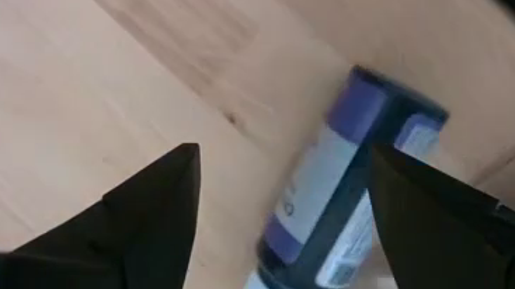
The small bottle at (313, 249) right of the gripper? Yep.
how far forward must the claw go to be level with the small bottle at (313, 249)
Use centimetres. 2.8
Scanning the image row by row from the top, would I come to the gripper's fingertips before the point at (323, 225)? Yep.
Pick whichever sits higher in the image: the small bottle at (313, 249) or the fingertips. The fingertips.
